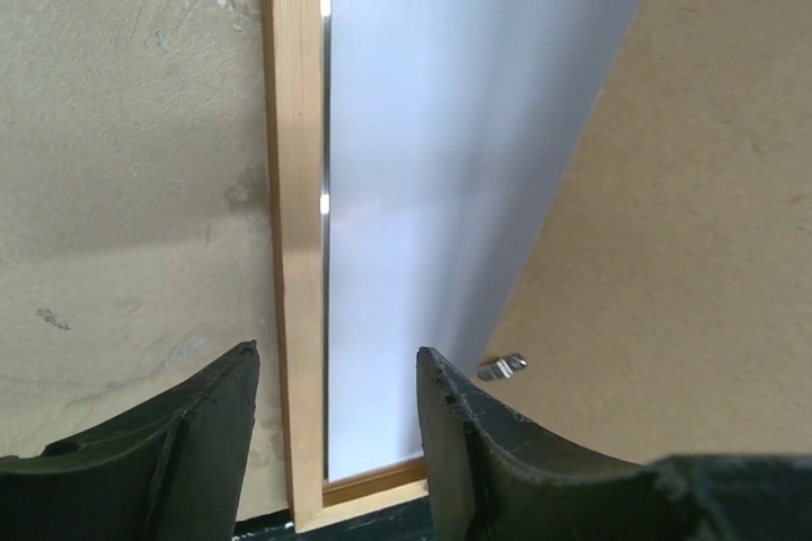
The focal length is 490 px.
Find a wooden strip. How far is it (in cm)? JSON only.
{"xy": [291, 38], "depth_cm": 14.5}
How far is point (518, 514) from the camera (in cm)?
5.7
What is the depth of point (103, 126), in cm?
15.6
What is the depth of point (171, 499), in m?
0.078
